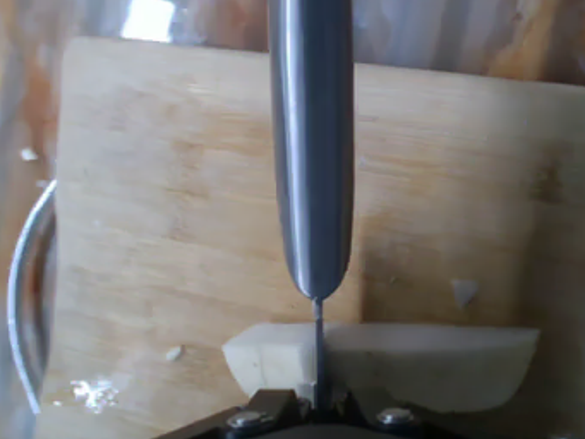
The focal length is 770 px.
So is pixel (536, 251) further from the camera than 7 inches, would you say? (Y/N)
Y
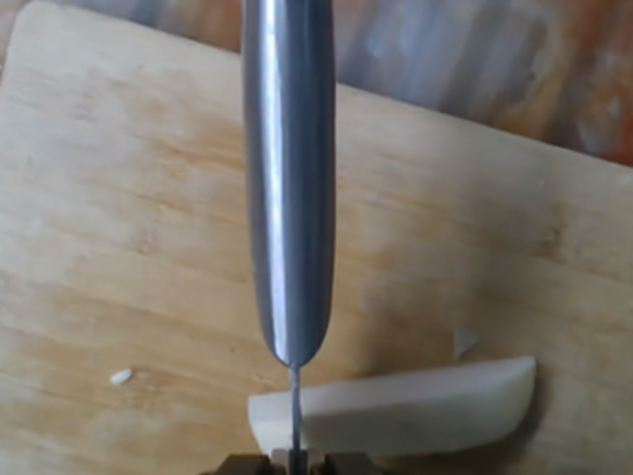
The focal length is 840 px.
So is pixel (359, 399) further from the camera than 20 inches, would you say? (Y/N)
N
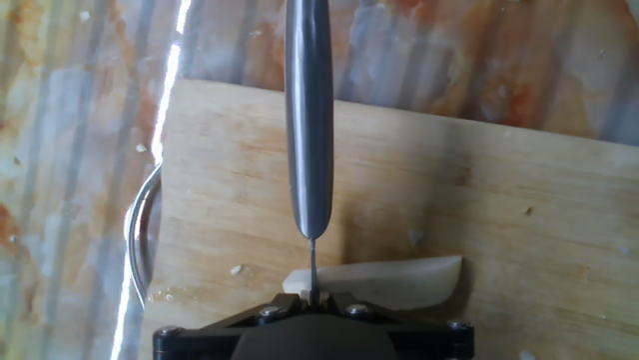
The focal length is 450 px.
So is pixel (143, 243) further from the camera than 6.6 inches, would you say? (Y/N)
Y
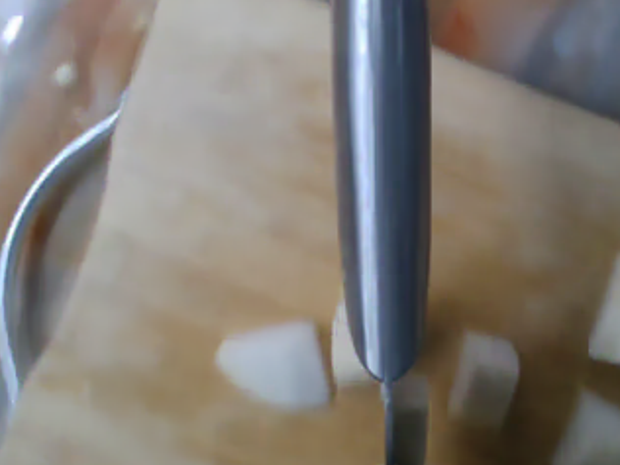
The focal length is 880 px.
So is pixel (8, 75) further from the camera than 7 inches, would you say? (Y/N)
Y
